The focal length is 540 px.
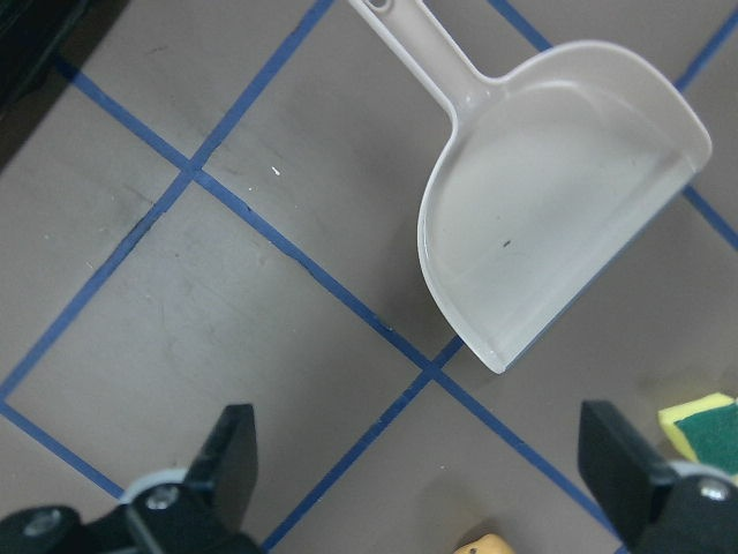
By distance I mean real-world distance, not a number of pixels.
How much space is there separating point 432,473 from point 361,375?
0.103m

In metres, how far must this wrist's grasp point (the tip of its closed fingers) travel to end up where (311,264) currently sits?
0.264

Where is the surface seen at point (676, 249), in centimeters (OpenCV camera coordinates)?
(23.6, -2.1, 42.7)

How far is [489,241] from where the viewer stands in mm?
412

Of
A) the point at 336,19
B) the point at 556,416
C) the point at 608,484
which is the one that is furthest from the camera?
the point at 556,416

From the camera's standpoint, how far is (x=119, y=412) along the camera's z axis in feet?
1.376

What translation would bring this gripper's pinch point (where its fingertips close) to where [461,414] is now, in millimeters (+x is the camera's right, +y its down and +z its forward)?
(56, 74, 278)

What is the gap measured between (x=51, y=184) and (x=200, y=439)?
0.726 feet

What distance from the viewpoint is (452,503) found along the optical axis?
0.448 meters

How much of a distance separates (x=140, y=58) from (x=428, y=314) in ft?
0.925

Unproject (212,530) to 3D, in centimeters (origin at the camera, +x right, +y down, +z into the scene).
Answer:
(-2.6, 3.9, 8.3)

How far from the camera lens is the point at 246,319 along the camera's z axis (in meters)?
0.415

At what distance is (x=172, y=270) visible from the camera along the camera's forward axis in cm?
40.6

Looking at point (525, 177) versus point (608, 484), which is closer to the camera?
point (608, 484)

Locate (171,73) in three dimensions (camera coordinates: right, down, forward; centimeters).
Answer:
(-14.8, -14.5, 38.6)

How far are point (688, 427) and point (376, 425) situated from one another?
0.818ft

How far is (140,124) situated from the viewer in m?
0.389

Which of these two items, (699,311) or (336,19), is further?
(699,311)

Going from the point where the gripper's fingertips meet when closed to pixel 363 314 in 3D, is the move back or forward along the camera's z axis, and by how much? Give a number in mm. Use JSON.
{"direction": "forward", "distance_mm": 261}

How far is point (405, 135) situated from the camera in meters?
0.402

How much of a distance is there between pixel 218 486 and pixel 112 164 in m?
0.348

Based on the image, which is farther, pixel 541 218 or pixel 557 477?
pixel 557 477

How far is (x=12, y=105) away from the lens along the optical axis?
1.220ft

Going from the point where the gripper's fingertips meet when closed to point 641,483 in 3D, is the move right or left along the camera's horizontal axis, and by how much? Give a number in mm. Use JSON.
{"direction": "right", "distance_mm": 43}

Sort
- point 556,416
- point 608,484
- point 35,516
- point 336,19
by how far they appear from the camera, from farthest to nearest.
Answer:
point 556,416, point 336,19, point 608,484, point 35,516

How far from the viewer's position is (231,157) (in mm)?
396

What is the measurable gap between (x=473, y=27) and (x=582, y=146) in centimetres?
11.9
